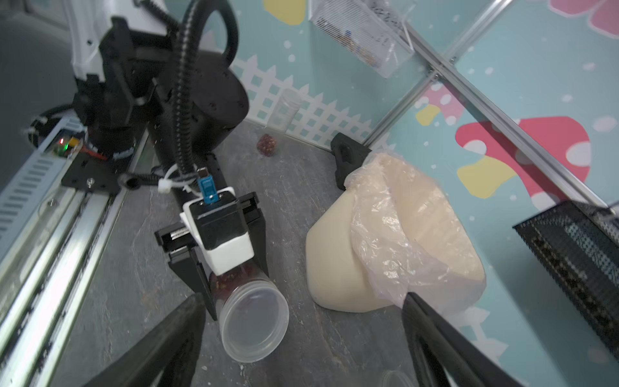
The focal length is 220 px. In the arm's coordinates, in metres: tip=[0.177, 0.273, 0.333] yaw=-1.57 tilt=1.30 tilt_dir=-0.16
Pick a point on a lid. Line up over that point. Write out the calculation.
Lid: at (254, 323)
Going straight down, the gripper lands at: (232, 354)
Error right in the picture ≈ 0.011 m
Error up in the picture ≈ 0.019 m
Picture right, in the arm's axes = (cos(yaw), sin(yaw)) = (cos(-1.57), sin(-1.57)) = (0.001, -1.000)
Picture up, in the arm's axes = (-sin(yaw), cos(yaw)) = (1.000, 0.001)
Move = error right × picture right + error up × picture up = 0.011 × (0.001, -1.000) + 0.019 × (1.000, 0.001) = (0.019, -0.011) m
Goal = tip + move = (0.177, 0.273) + (0.019, -0.011) = (0.196, 0.262) m
Distance to move = √(0.019² + (-0.011)²) = 0.022 m
Lined up before moving (within 0.02 m)? 0.022 ≥ 0.02, so no
